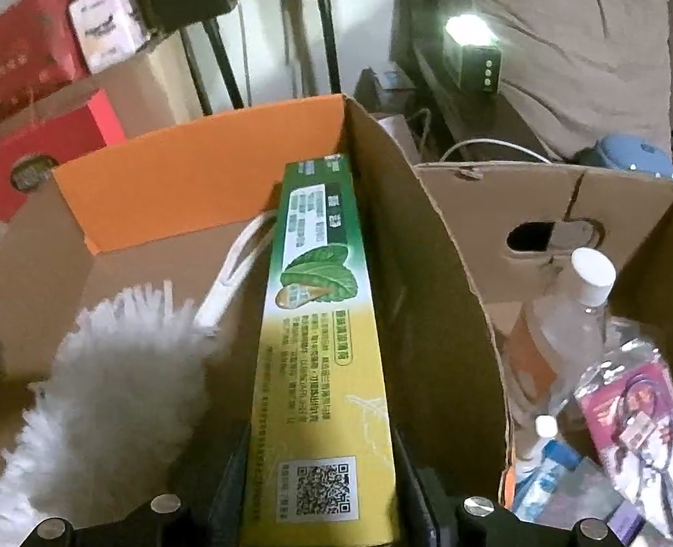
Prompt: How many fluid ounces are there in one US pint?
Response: 16 US fluid ounces

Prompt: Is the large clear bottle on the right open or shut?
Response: Shut, with its cap on

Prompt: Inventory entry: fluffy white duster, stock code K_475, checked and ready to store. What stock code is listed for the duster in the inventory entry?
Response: K_475

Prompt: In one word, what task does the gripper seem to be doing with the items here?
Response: Sorting

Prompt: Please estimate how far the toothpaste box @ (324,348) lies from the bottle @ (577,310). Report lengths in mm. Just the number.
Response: 150

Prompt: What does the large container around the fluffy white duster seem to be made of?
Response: It seems to be made of cardboard.

